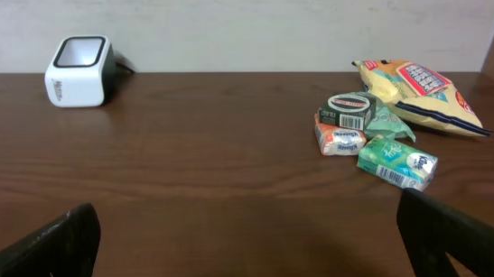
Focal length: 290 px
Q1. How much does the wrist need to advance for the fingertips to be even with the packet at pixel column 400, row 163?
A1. approx. 205 millimetres

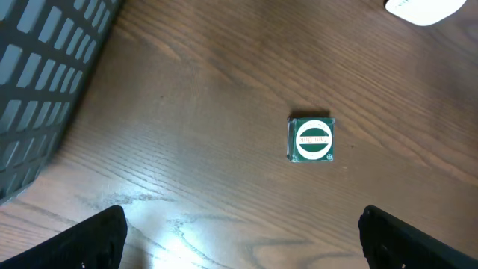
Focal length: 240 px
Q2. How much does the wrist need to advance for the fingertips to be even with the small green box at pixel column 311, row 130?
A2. approx. 240 millimetres

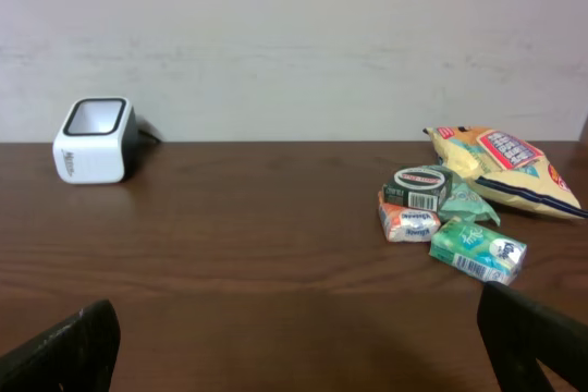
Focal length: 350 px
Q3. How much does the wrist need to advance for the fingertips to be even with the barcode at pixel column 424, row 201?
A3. approx. 276 millimetres

